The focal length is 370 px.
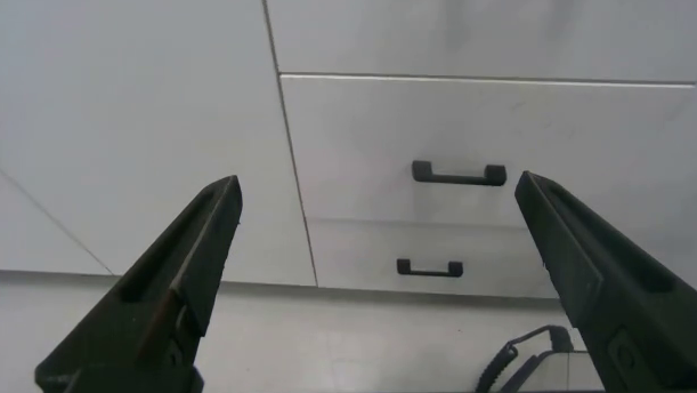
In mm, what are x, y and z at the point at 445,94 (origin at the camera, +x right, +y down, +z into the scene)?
(86, -90, 327)

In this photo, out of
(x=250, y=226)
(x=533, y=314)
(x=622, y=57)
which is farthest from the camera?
(x=533, y=314)

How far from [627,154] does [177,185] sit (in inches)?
19.76

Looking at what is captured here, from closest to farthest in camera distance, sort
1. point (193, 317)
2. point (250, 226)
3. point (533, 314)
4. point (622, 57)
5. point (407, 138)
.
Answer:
point (193, 317) → point (622, 57) → point (407, 138) → point (250, 226) → point (533, 314)

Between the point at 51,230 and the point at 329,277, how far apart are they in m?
0.434

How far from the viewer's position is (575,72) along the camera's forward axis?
30.2 cm

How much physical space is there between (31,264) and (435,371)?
2.463 feet

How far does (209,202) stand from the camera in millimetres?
110

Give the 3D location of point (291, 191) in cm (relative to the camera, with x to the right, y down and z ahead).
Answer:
(-6.8, -0.6, 45.1)

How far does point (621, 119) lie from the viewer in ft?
1.105

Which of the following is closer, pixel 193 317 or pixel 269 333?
pixel 193 317

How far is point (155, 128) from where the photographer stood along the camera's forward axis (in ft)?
1.245

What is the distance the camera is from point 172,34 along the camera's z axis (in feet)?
0.978

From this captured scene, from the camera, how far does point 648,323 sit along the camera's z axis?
0.232ft

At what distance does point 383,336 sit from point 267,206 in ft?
1.199

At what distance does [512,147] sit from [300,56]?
0.227m

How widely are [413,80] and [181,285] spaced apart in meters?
0.279

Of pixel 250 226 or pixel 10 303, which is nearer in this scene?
pixel 250 226

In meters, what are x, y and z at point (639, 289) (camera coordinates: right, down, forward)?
(0.062, 0.020, 0.077)

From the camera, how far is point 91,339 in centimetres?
7.0

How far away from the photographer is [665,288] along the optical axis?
0.256ft

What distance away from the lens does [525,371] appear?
613 millimetres

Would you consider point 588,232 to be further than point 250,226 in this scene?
No
